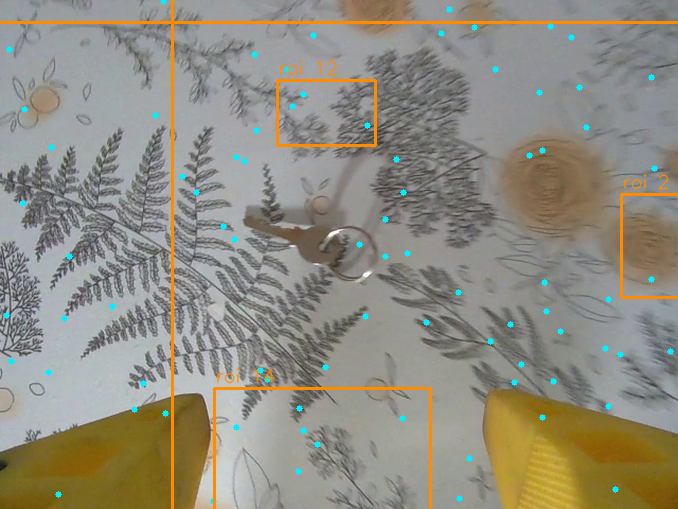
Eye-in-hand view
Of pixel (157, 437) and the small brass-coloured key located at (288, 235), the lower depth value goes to pixel (157, 437).
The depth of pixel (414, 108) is 7 in.
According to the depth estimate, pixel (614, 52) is 7 in from the camera.
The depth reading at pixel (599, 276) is 6 in.
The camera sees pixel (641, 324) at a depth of 6 in.
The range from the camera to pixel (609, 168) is 6 in.
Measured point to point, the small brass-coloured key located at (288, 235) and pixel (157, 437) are 4 in apart.
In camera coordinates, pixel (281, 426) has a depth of 6 in.
